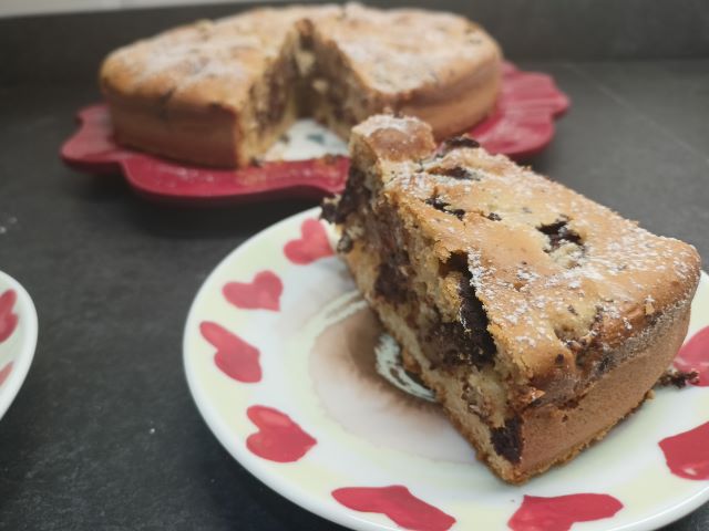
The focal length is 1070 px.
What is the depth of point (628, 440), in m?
0.257
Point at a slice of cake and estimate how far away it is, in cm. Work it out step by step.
Location: (510, 292)
Edge pixels: (350, 149), (639, 402)
Apparent size = sqrt((639 - 350)^2 + (402 - 149)^2) = 384 px
Physical size: about 9.5 cm
Depth = focal length * physical size / apparent size = 1070 * 9.5 / 384 = 26.5 cm
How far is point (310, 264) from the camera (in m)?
0.333
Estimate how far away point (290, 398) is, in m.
0.277
